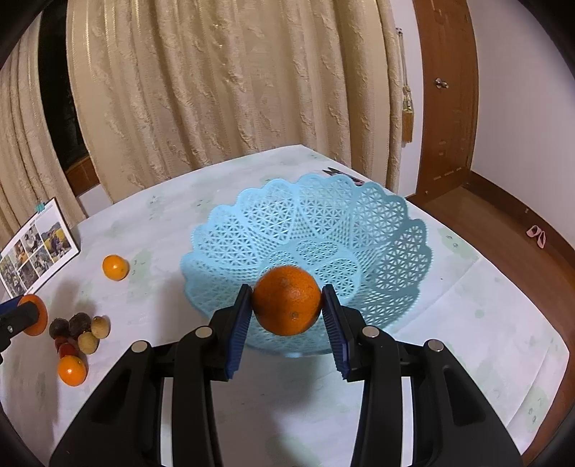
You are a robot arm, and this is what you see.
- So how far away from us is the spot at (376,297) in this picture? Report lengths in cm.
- 16.6 cm.
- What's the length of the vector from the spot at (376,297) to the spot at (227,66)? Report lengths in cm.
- My estimate is 67.1 cm.
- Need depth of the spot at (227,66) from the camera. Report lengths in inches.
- Close to 19.1 in.
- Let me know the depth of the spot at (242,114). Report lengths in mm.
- Roughly 584 mm.
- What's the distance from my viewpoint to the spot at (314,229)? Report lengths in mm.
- The spot at (314,229) sits about 261 mm away.
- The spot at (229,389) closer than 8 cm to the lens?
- no
